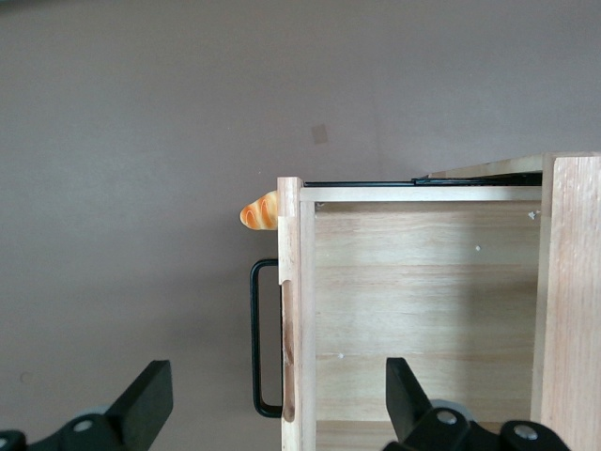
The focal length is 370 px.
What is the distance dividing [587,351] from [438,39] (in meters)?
0.501

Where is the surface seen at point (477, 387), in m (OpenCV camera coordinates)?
(0.194, 0.174, 0.403)

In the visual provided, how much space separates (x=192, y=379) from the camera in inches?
25.91

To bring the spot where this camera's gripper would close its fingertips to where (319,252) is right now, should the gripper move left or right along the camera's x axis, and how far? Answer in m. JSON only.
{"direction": "right", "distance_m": 0.029}

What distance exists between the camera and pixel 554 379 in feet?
0.965

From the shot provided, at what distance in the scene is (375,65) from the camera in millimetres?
593

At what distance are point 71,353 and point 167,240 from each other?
282 mm

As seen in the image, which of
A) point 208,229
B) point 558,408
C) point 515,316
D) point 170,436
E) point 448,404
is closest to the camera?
point 448,404

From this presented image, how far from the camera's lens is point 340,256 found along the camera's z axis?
0.389 m

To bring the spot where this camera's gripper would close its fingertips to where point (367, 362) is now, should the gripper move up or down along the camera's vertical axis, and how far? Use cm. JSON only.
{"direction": "down", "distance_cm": 9.3}

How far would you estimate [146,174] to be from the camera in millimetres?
625

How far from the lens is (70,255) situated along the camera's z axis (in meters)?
0.644

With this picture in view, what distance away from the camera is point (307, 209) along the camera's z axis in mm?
324

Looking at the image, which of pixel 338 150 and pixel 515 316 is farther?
pixel 338 150

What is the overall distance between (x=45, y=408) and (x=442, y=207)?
2.557 feet

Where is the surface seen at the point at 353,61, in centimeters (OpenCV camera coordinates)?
(8.2, -27.7, 59.4)

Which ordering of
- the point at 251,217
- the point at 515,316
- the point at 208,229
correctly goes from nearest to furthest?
the point at 515,316
the point at 251,217
the point at 208,229

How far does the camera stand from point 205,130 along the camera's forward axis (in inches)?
24.16

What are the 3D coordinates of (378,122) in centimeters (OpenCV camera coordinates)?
(12.5, -17.9, 60.2)

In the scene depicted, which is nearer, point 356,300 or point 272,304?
point 356,300

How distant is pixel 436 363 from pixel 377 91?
16.69 inches

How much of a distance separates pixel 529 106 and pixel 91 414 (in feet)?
2.286

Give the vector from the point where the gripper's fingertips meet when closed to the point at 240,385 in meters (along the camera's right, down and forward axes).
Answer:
(-0.101, 0.227, 0.492)

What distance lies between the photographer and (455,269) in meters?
0.388

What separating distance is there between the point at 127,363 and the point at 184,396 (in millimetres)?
120

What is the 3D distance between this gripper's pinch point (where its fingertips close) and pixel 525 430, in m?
0.098
